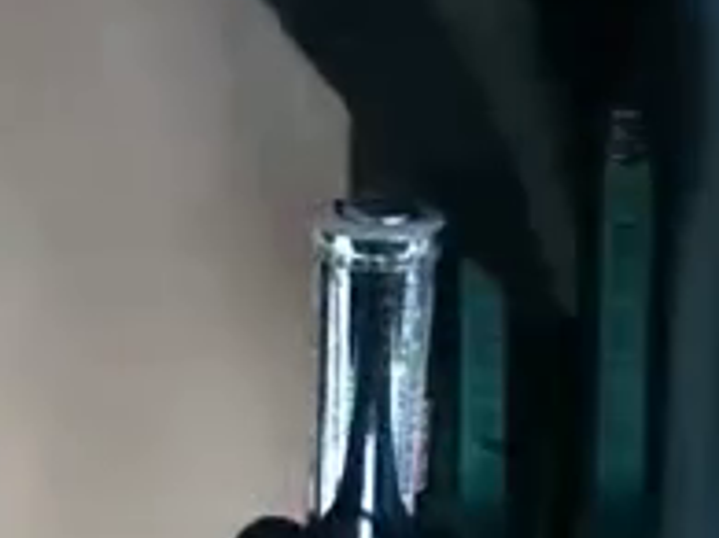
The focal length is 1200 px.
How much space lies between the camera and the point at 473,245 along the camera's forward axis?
99 mm

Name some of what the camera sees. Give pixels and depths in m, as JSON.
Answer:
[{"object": "silver battery", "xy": [370, 410], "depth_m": 0.097}]

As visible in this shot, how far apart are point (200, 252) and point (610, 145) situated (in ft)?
0.17

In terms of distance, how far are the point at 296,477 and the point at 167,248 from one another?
3.1cm

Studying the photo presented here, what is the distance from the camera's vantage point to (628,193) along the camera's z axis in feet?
0.38

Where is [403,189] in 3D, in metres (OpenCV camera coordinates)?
(0.003, -0.006, 0.098)

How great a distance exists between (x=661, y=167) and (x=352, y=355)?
0.04 meters

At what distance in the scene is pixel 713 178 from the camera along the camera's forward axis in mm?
116

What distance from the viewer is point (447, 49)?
0.285 ft

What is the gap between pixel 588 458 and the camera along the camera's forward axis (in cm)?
11.4

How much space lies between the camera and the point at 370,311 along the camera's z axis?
0.10 m

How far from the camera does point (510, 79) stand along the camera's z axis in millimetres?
90

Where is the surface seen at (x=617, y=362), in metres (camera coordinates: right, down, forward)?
(0.024, 0.009, 0.114)

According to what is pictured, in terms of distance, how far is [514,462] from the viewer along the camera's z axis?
115 mm
